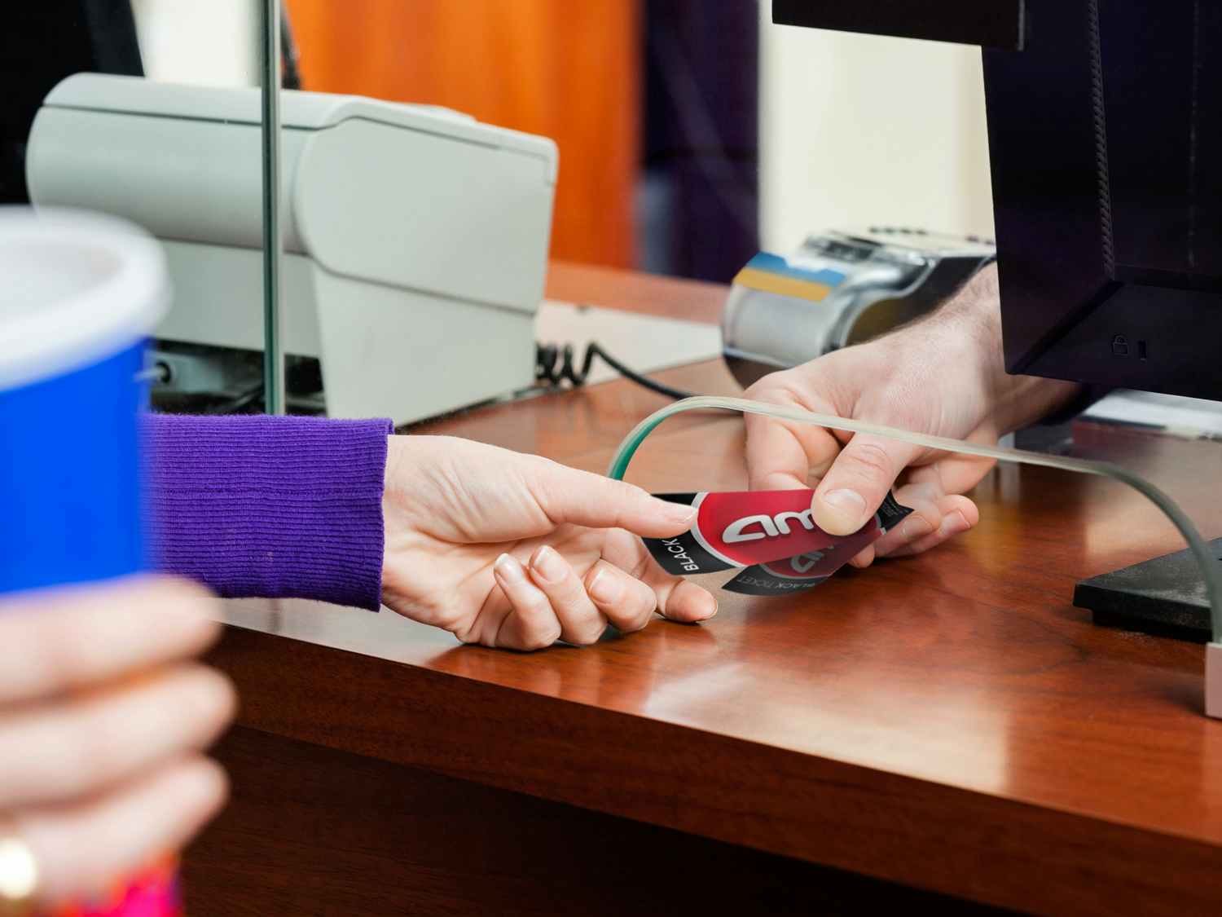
the red amc ticket at column 765, row 540 z distance from camera (metres):
0.973
depth reading for the white receipt printer at column 349, row 231 (metres):
1.269
